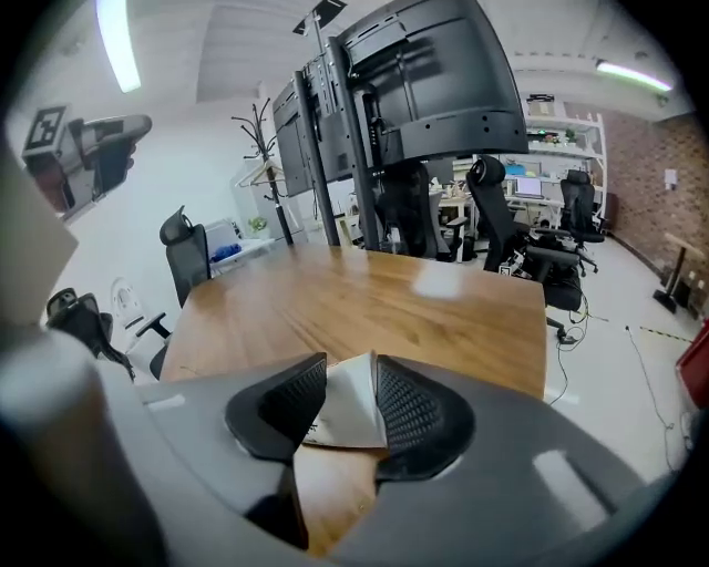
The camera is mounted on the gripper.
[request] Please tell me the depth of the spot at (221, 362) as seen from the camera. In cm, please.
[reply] about 19.7 centimetres
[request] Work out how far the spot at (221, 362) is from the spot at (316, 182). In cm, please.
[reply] about 60.7 centimetres
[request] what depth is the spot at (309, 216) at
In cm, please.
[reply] about 218.7 centimetres
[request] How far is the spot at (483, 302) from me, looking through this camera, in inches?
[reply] about 8.2 inches
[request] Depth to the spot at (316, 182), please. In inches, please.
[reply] about 22.1 inches
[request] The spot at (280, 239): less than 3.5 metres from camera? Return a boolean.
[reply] true
